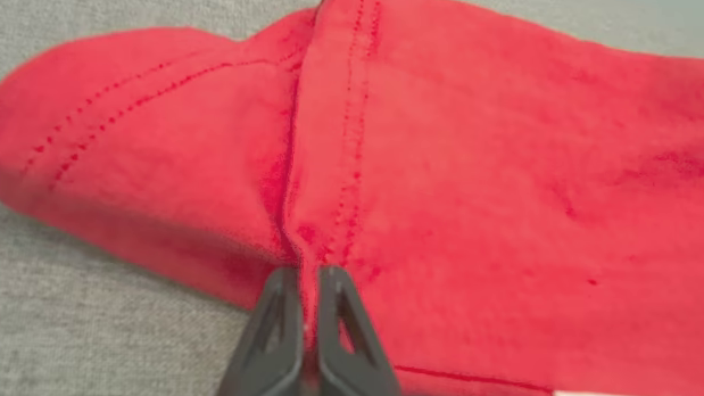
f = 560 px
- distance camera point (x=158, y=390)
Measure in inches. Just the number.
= 3.6
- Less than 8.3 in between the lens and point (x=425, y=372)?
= Yes
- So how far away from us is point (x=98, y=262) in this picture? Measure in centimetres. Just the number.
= 10.5
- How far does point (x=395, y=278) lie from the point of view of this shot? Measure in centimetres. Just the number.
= 11.8
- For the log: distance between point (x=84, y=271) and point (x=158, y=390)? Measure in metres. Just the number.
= 0.029
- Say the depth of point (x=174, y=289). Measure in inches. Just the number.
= 4.2
